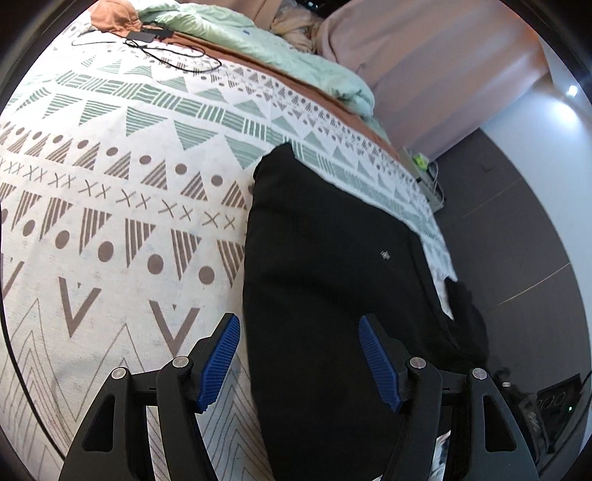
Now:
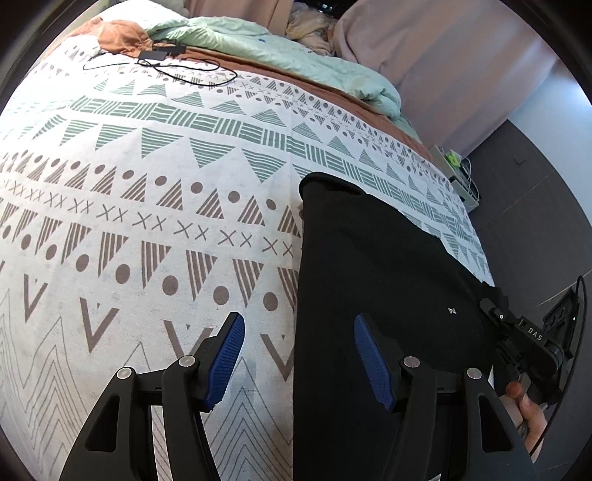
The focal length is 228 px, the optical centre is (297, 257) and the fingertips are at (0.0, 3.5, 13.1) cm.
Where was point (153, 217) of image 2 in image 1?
[138, 195]
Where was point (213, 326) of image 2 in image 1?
[200, 306]
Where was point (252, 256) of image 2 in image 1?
[235, 239]
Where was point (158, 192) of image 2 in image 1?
[142, 171]
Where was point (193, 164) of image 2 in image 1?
[177, 146]
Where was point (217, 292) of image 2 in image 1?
[202, 272]
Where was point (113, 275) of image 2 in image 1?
[95, 252]
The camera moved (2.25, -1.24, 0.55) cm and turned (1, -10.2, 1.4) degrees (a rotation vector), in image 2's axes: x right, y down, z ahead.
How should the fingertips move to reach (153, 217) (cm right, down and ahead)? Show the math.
Same point in image 1: (138, 195)
Lens distortion: too large to triangulate
Depth by eye ≈ 18.9 cm
Right of the camera ≈ -14.1 cm
Down from the camera ≈ -4.0 cm
From the fingertips = (right, down, depth) - fingertips = (-14.1, -4.0, 18.9) - (0.0, 3.5, 13.1) = (-14.1, -7.5, 5.8) cm
Would closing now pinch that exact spot? no
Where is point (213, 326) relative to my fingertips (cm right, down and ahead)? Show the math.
Same point in image 1: (200, 306)
Lens distortion: small
Corrected for the turn = (200, 306) rotated by (-1, 10.2, -1.4) degrees = (246, 309)
Shift in x = 246 - 213 = 33 px
Pixels from centre = 246 - 297 = -51 px
Depth = (focal length × move right - pixels from centre × move ahead) / shift = (228 × 2.25 - (-51) × 0.55) / 33 = (513 - (-28.05)) / 33 = 541.05 / 33 = 16.4 cm
Right of the camera ≈ -6.6 cm
Down from the camera ≈ 5.4 cm
From the fingertips = (right, down, depth) - fingertips = (-6.6, 5.4, 16.4) - (0.0, 3.5, 13.1) = (-6.6, 1.9, 3.3) cm
Would closing now pinch that exact spot? no
